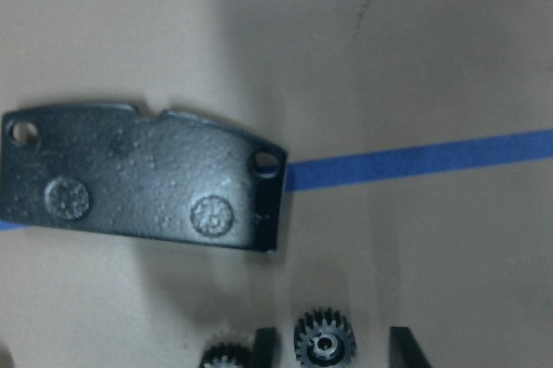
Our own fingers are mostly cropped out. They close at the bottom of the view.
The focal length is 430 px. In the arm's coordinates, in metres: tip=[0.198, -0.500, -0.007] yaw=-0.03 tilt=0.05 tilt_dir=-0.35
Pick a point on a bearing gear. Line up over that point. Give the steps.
Bearing gear: at (325, 336)
Going straight down, the gripper lands at: (332, 353)
Gap right in the picture ≈ -0.003 m
Gap up in the picture ≈ 0.009 m
Picture right, in the arm's axes = (cos(yaw), sin(yaw)) = (cos(-0.03), sin(-0.03)) = (1.000, -0.030)
Picture up, in the arm's axes = (-sin(yaw), cos(yaw)) = (0.030, 1.000)
Move = gap right × picture right + gap up × picture up = -0.003 × (1.000, -0.030) + 0.009 × (0.030, 1.000) = (-0.003, 0.009) m
New position = tip + move = (0.198, -0.500) + (-0.003, 0.009) = (0.195, -0.491) m
Length of the move = √((-0.003)² + 0.009²) = 0.009 m
Lined up before the move (within 0.02 m)? 0.009 < 0.02, so yes
